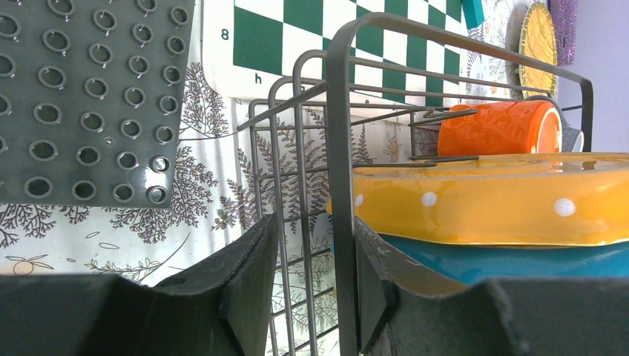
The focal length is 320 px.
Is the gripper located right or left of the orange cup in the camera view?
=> left
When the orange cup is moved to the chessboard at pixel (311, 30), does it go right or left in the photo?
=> left
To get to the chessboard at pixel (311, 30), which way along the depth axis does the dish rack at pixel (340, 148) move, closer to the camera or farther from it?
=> farther
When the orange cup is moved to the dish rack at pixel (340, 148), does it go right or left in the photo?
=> left
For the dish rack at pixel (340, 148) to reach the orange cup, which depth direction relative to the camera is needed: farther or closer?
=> farther
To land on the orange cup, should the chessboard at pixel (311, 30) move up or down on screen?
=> down
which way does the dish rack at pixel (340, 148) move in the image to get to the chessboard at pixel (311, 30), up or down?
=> up
